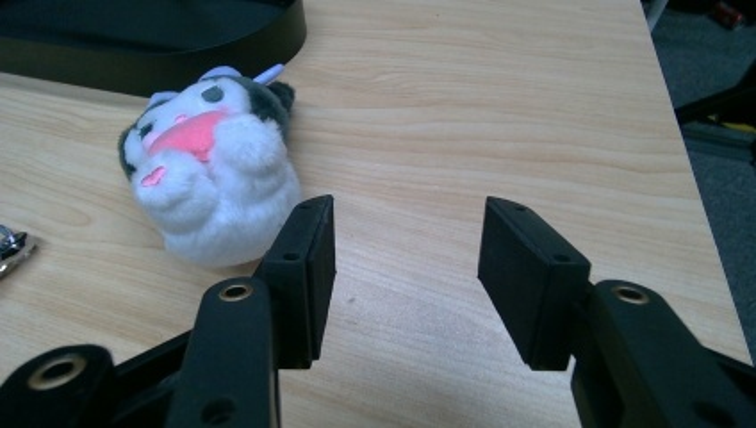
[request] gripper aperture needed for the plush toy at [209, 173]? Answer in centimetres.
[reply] For the plush toy at [209, 173], the width is 4.9 cm.
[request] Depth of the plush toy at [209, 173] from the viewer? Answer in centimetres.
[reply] From the viewpoint of this photo, the plush toy at [209, 173] is 12.3 cm away.
